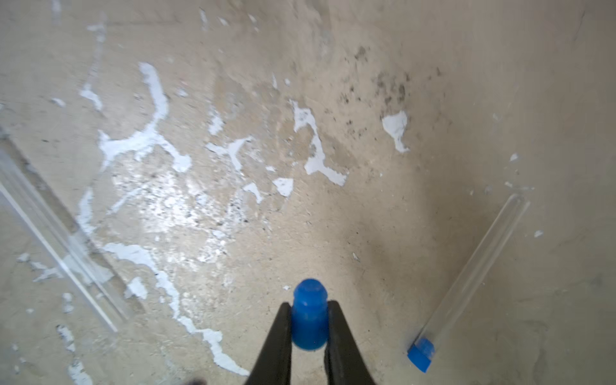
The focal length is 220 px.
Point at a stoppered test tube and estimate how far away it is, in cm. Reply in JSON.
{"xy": [473, 277], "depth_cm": 19.0}
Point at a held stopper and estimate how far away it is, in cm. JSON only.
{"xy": [309, 321], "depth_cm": 8.2}
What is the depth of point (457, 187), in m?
0.181
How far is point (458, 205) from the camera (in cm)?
18.3
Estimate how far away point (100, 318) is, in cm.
15.5
